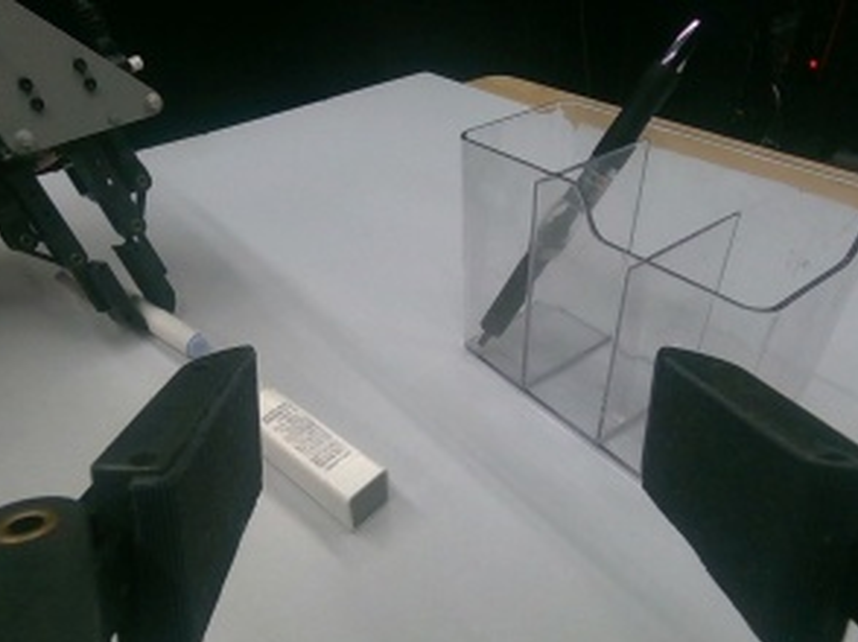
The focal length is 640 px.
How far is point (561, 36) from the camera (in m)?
1.439
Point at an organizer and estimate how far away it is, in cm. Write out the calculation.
Location: (704, 258)
Edge pixels: (595, 444), (687, 133)
Size in the image = sqrt((687 - 595)**2 + (444 - 133)**2) = 324 px
Physical size ~ 11.9 cm
Depth = focal length * physical size / size in the image = 640 * 11.9 / 324 = 23.5 cm
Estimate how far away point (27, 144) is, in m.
0.250
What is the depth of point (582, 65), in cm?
152.0
